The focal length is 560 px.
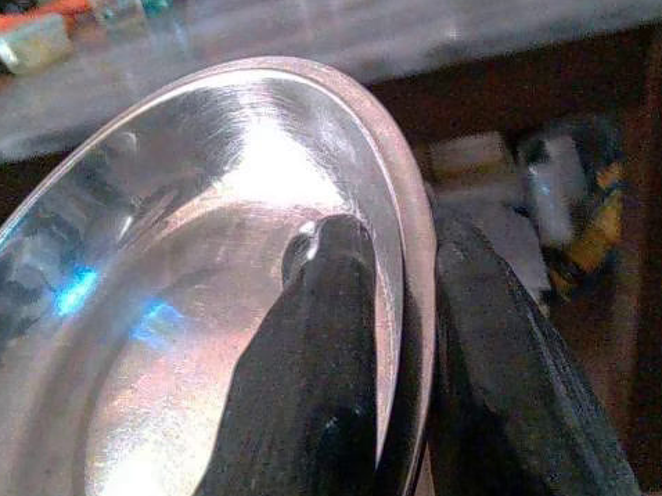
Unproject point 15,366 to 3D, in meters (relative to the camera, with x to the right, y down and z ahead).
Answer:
(-0.098, 0.037, 0.181)

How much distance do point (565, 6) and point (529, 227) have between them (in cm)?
54.4

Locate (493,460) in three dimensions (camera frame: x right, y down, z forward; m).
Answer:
(0.017, 0.023, 0.061)

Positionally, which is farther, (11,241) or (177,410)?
(11,241)

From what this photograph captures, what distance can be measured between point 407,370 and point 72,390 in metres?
0.136

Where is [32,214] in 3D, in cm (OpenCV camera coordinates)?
(-9.7, -1.1, 18.5)

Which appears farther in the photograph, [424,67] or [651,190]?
[651,190]

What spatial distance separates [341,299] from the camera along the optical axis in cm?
7.2

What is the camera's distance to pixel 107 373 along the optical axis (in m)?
0.172

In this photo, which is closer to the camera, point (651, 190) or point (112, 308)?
point (112, 308)

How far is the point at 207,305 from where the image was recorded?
162mm

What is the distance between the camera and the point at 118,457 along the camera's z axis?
0.496 feet

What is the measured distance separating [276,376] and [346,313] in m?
0.012

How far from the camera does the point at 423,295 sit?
7.9 cm

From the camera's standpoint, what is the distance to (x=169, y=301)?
17.3 cm

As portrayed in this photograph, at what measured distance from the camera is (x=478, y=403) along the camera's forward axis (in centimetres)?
6.1

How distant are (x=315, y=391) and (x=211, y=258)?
114mm

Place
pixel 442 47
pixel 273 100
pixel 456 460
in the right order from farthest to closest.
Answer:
pixel 442 47
pixel 273 100
pixel 456 460

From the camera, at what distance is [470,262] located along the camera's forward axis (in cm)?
7.7

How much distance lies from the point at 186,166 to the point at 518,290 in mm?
127

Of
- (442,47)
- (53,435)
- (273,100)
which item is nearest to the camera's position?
(273,100)

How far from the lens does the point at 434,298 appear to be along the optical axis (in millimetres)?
78

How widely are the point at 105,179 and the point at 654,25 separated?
35.6cm
